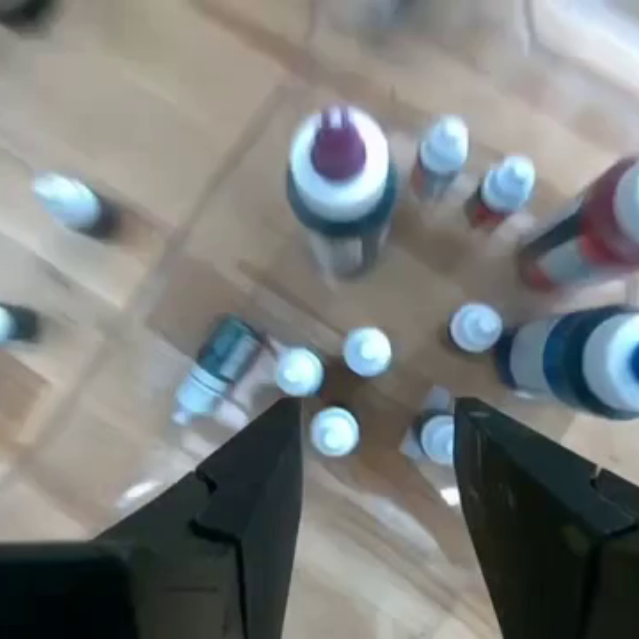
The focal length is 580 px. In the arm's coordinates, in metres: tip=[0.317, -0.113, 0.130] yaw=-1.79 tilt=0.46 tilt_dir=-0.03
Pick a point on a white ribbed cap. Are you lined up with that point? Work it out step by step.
White ribbed cap: at (297, 362)
Spot straight below the gripper: (382, 393)
Error right in the picture ~ -0.030 m
Error up in the picture ~ 0.013 m
Picture right, in the arm's axes = (cos(yaw), sin(yaw)) = (cos(-1.79), sin(-1.79)) = (-0.217, -0.976)
Picture up, in the arm's axes = (-sin(yaw), cos(yaw)) = (0.976, -0.217)
Move = error right * picture right + error up * picture up = -0.030 * (-0.217, -0.976) + 0.013 * (0.976, -0.217) = (0.019, 0.026) m
Goal = tip + move = (0.317, -0.113) + (0.019, 0.026) = (0.336, -0.087) m
Length of the move = sqrt(0.019**2 + 0.026**2) = 0.032 m
Lined up (within 0.02 m)? 0.032 >= 0.02, so no
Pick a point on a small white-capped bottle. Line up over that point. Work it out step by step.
Small white-capped bottle: at (368, 354)
Spot straight below the gripper: (382, 393)
Error right in the picture ~ -0.005 m
Error up in the picture ~ 0.015 m
Picture right, in the arm's axes = (cos(yaw), sin(yaw)) = (cos(-1.79), sin(-1.79)) = (-0.217, -0.976)
Picture up, in the arm's axes = (-sin(yaw), cos(yaw)) = (0.976, -0.217)
Move = error right * picture right + error up * picture up = -0.005 * (-0.217, -0.976) + 0.015 * (0.976, -0.217) = (0.016, 0.002) m
Goal = tip + move = (0.317, -0.113) + (0.016, 0.002) = (0.333, -0.111) m
Length of the move = sqrt(0.016**2 + 0.002**2) = 0.016 m
Lined up already (within 0.02 m)? 0.016 < 0.02, so yes
